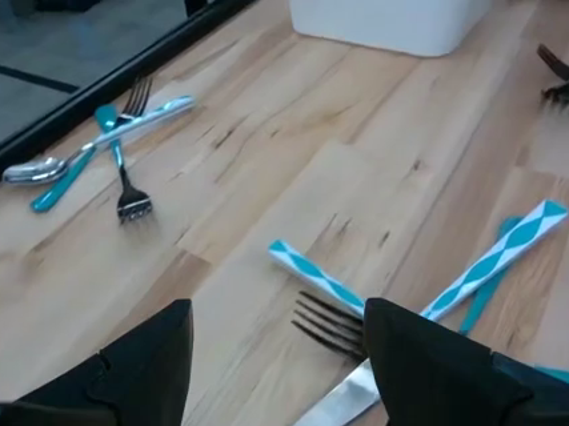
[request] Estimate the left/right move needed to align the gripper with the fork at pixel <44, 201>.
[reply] The side-to-side move that centers the gripper on the fork at pixel <44, 201> is 169mm to the left.
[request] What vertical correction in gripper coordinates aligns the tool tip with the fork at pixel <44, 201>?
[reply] In gripper coordinates, the vertical correction needed to align with the fork at pixel <44, 201> is 31mm down.
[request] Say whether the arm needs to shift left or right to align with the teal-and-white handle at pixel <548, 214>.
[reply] Relative to the end effector, the teal-and-white handle at pixel <548, 214> falls on the right.
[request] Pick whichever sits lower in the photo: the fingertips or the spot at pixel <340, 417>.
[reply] In the photo, the spot at pixel <340, 417> appears lower than the fingertips.
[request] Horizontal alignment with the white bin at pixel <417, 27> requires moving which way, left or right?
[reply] Compared with the jaws, the white bin is off to the right.
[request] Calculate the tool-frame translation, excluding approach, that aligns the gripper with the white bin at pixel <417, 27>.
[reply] To line the gripper up with the white bin at pixel <417, 27> in its own frame, it should move 153mm to the right and 109mm up.
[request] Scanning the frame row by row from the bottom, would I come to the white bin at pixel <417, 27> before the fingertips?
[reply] No.
